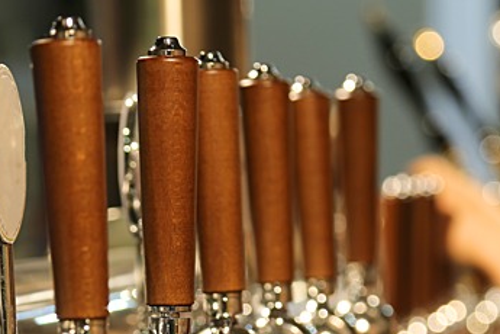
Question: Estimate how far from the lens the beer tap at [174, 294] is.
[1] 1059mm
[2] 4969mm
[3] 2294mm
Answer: 1

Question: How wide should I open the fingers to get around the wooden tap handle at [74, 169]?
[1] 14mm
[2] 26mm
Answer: 2

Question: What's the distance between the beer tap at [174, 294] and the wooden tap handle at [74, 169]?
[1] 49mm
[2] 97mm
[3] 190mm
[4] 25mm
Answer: 2

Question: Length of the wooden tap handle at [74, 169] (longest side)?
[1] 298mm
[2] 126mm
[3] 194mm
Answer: 2

